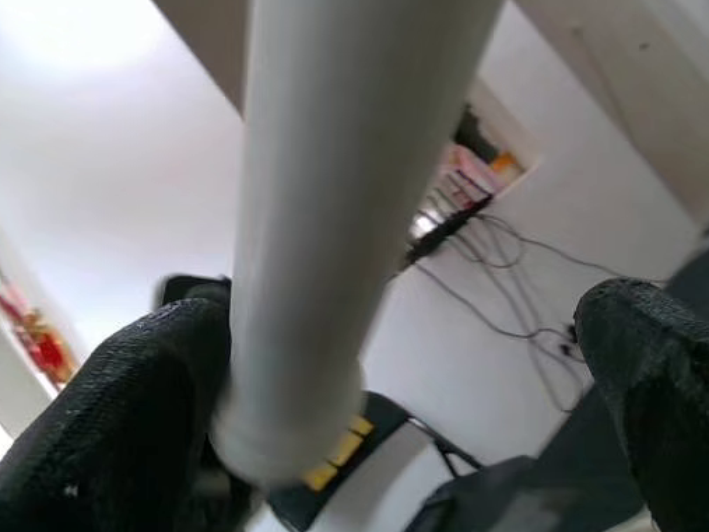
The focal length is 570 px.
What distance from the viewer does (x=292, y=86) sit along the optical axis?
6.2 centimetres

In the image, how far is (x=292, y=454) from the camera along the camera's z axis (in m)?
0.101

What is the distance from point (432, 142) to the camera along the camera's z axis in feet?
0.219

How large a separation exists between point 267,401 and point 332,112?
51 millimetres

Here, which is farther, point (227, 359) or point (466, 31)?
point (227, 359)

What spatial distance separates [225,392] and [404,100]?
58mm

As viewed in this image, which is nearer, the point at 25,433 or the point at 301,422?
the point at 25,433

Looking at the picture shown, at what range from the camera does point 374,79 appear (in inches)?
2.31

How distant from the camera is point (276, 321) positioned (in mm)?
81

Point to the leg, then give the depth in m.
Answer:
(361, 128), 0.061 m

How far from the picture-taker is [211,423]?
0.309ft

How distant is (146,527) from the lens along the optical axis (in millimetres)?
70

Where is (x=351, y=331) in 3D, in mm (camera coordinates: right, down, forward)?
(0, 9, 84)

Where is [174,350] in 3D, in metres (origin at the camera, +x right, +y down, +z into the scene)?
(-0.024, 0.011, 0.076)

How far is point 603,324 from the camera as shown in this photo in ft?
0.302

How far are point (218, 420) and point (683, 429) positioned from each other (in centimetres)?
7.0

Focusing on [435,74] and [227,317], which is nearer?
[435,74]
